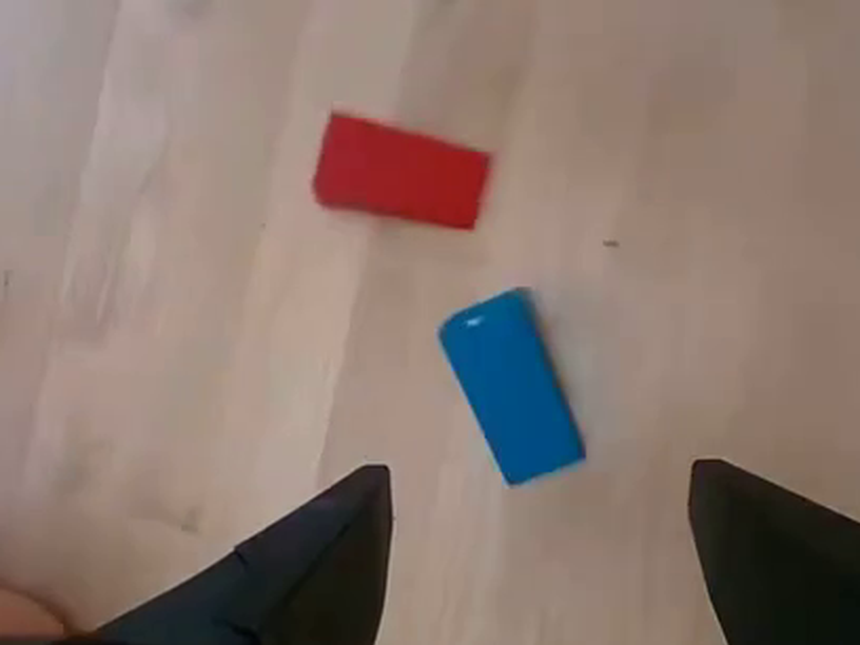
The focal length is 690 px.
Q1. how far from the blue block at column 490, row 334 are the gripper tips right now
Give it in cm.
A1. roughly 12 centimeters

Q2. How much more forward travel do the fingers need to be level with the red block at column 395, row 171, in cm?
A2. roughly 16 centimeters

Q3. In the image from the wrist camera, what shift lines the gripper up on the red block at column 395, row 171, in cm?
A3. left: 4 centimeters, up: 4 centimeters

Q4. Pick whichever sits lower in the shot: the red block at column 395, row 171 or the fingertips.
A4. the fingertips

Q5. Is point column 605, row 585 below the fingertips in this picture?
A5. yes

